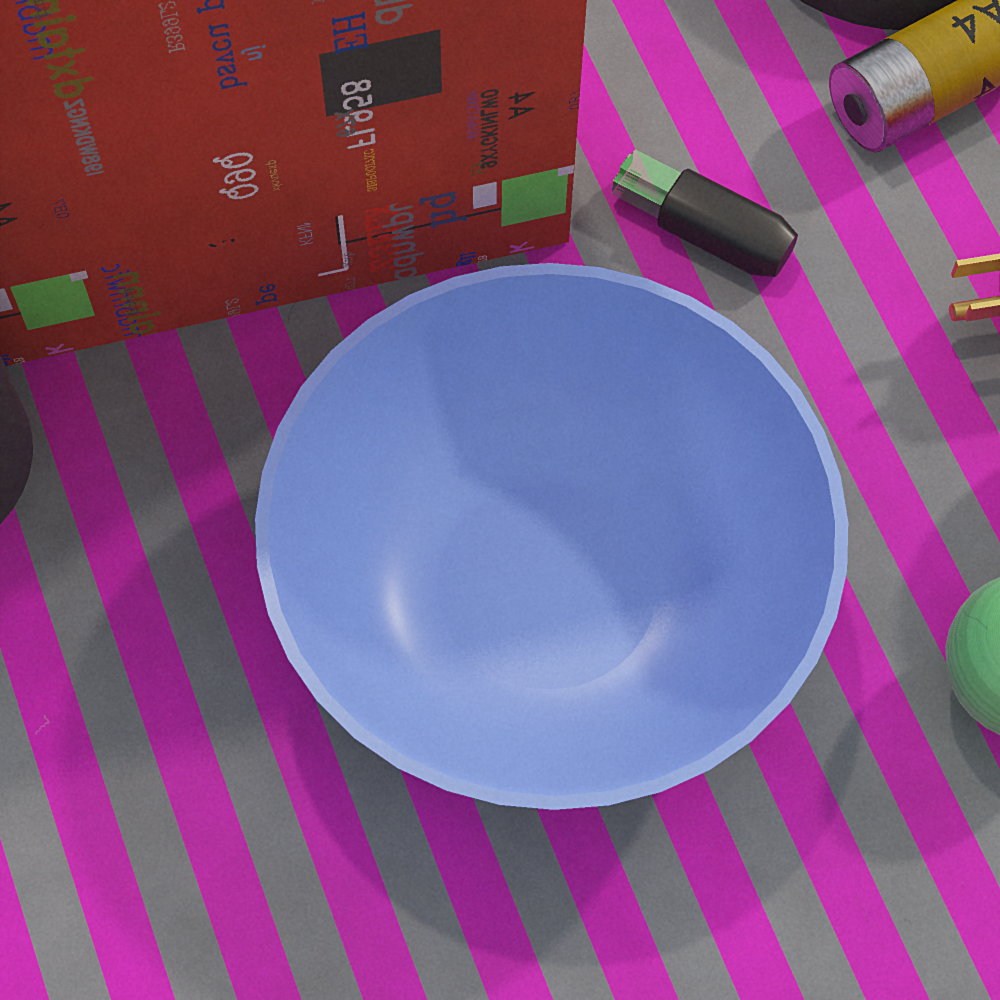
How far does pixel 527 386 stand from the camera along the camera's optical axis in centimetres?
52.5

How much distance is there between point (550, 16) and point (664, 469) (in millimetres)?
118

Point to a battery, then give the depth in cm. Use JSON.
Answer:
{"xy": [918, 74], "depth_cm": 55.2}

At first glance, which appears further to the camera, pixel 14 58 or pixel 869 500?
pixel 869 500

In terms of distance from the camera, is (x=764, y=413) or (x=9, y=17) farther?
(x=764, y=413)

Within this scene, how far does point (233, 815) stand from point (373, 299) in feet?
0.466

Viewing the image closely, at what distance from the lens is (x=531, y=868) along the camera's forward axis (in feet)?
1.611

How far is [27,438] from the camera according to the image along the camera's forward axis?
527mm

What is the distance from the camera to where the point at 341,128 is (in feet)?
1.589

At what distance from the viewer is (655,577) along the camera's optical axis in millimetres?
516

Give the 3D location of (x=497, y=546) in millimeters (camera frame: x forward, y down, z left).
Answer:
(519, 11, 1)

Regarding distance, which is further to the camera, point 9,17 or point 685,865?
point 685,865

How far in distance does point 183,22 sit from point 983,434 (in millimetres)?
230

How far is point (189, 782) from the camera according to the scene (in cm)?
49.9

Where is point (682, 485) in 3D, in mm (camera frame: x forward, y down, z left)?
(521, -4, -45)

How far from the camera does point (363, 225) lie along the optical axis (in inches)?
20.66

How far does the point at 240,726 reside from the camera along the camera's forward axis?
1.655 ft

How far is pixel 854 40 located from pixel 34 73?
0.249 m
